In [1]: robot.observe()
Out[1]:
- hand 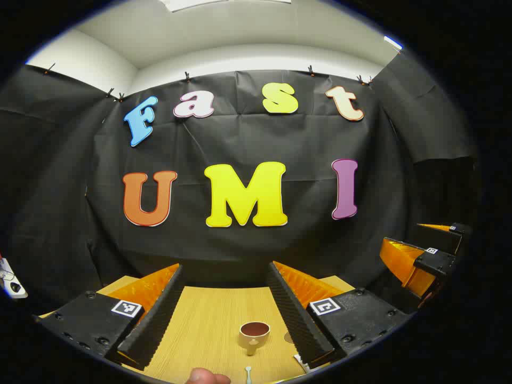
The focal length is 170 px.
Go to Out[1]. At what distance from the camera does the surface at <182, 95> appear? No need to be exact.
I'd say 0.77 m.

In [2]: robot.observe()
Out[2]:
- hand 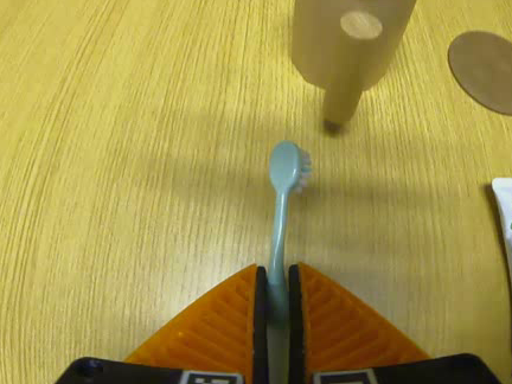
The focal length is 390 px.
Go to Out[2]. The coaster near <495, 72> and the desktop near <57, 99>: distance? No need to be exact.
I get 0.33 m.

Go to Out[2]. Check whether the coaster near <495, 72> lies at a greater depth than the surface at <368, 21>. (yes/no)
Yes

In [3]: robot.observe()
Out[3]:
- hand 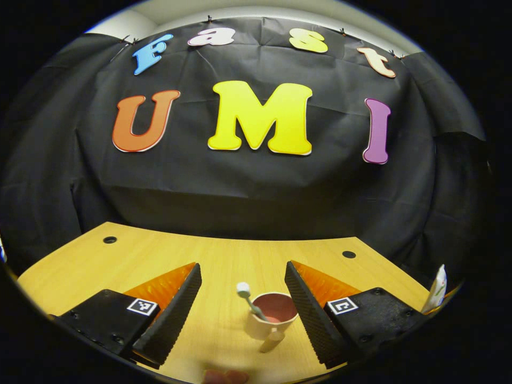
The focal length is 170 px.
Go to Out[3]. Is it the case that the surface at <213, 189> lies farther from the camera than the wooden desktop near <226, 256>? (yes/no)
Yes

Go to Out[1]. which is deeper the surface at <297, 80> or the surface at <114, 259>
The surface at <297, 80> lies farther out.

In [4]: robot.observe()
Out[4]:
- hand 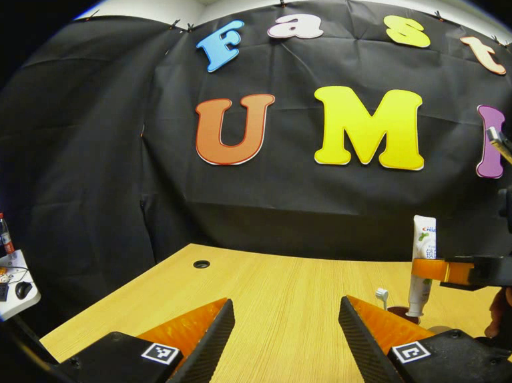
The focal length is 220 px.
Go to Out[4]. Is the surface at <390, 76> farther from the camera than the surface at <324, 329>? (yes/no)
Yes

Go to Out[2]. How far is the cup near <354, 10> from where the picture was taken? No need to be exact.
The cup near <354, 10> sits about 0.16 m away.

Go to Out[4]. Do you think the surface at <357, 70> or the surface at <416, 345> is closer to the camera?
The surface at <416, 345>, it seems.

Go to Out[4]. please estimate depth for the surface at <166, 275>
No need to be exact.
I'd estimate 0.50 m.

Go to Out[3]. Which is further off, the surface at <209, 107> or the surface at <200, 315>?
The surface at <209, 107>.

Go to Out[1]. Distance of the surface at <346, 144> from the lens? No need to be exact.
The surface at <346, 144> sits about 0.75 m away.

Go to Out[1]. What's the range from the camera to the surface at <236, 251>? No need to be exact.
Its depth is about 0.69 m.

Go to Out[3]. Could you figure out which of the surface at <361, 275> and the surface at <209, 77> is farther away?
The surface at <209, 77> is the farther one.

